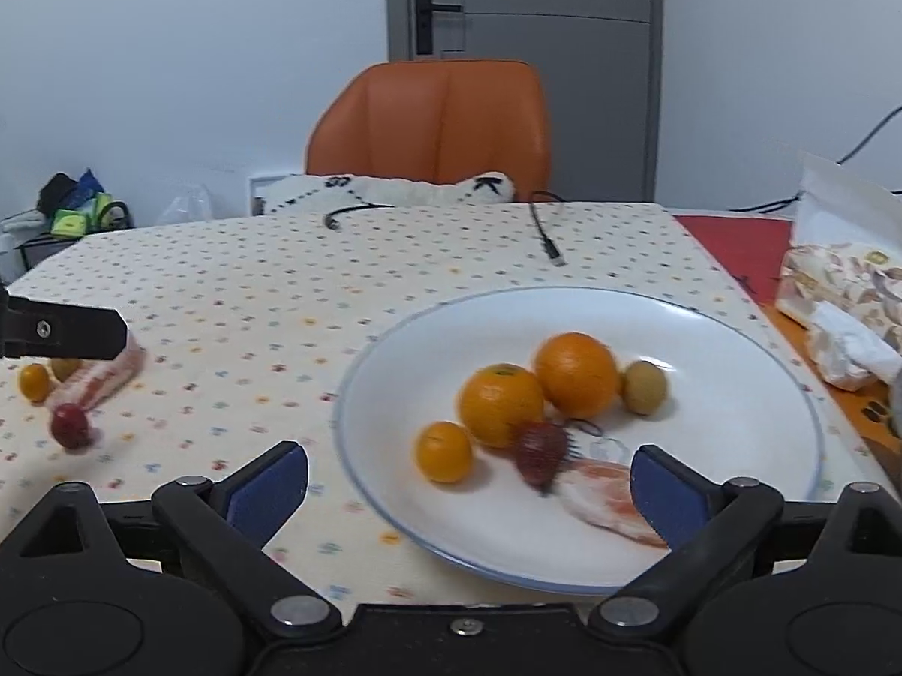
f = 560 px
### If the white plate located at (735,415) were pushed a little toward the left edge of the frame, would it get farther from the centre?
no

### Would turning the camera to the right make the white plate located at (735,415) drift toward the edge of the frame?
no

